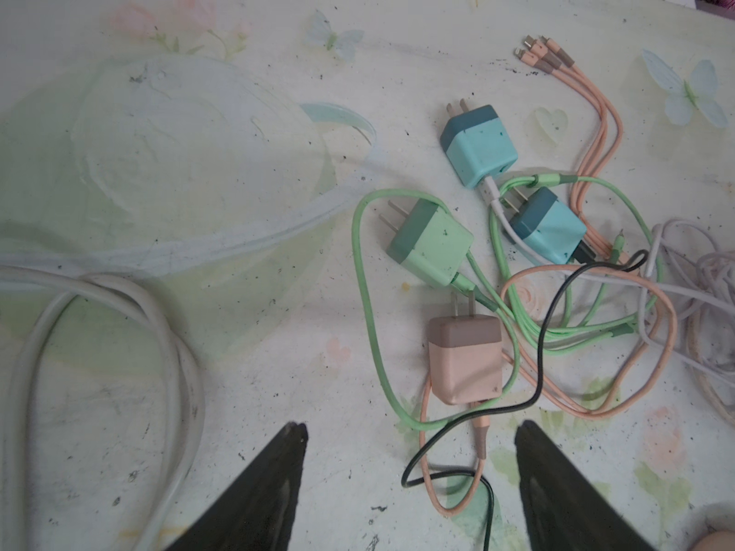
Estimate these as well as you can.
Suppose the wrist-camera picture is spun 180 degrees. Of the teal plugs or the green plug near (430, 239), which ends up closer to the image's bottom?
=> The teal plugs
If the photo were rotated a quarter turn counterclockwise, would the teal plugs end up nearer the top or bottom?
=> Top
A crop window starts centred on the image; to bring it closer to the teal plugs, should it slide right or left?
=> Right
